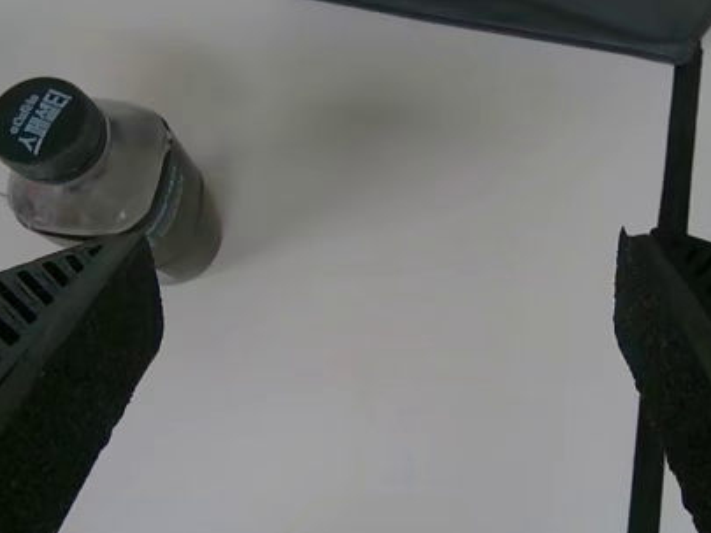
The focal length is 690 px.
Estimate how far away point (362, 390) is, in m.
0.395
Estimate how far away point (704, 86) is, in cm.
47.3
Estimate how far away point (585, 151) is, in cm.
45.2
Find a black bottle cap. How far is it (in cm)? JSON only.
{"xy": [46, 130], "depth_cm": 26.2}
